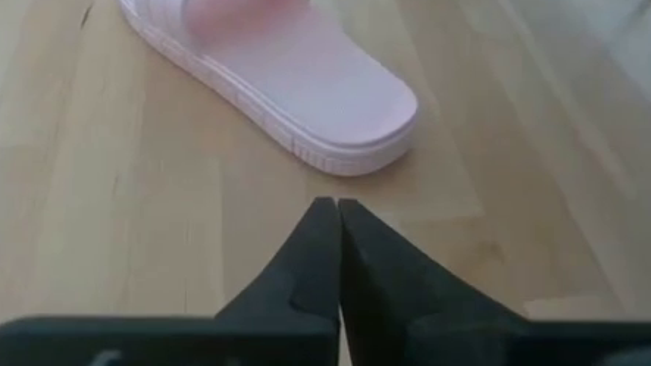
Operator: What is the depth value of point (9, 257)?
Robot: 221 mm
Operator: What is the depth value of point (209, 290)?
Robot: 224 mm
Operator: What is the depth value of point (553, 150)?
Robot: 294 mm
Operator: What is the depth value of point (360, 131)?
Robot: 251 mm
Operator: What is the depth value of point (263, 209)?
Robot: 252 mm
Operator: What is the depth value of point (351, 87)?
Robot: 272 mm
